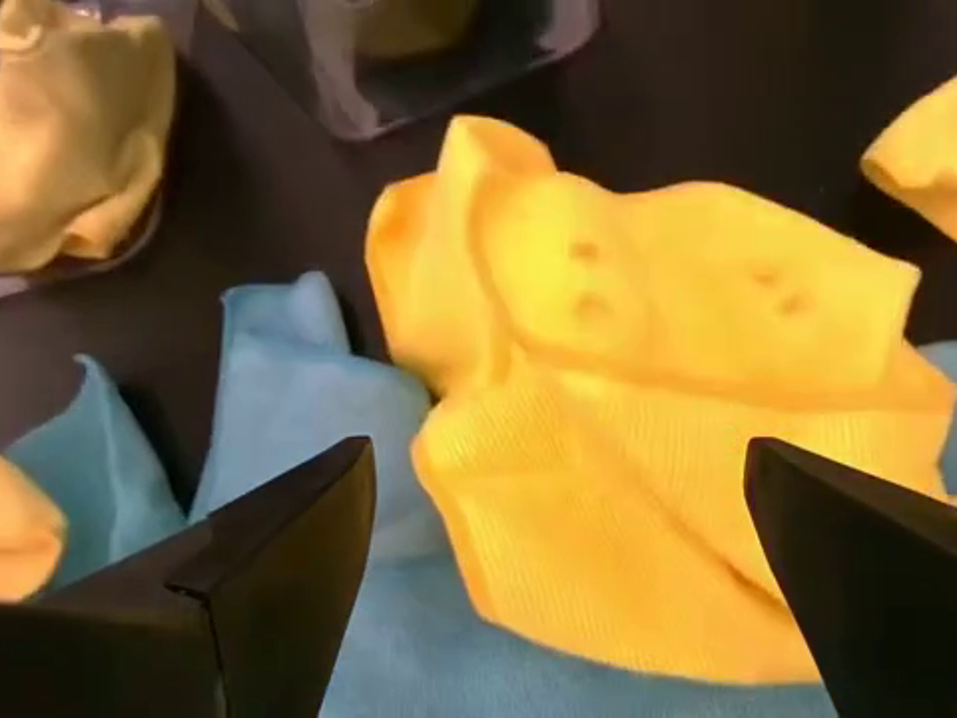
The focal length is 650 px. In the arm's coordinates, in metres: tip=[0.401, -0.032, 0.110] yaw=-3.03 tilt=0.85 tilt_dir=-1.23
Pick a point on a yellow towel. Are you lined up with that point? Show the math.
Yellow towel: pixel (662, 439)
Where the gripper would land if lowered vertically: (612, 554)
Gap right in the picture ≈ 0.016 m
Gap up in the picture ≈ 0.030 m
Picture right, in the arm's axes = (cos(yaw), sin(yaw)) = (cos(-3.03), sin(-3.03)) = (-0.994, -0.111)
Picture up, in the arm's axes = (-sin(yaw), cos(yaw)) = (0.111, -0.994)
Move = gap right · picture right + gap up · picture up = 0.016 · (-0.994, -0.111) + 0.030 · (0.111, -0.994) = (-0.013, -0.032) m
Goal = tip + move = (0.401, -0.032) + (-0.013, -0.032) = (0.388, -0.064) m
Distance to move = √((-0.013)² + (-0.032)²) = 0.035 m
Lined up (within 0.02 m)? 0.035 ≥ 0.02, so no
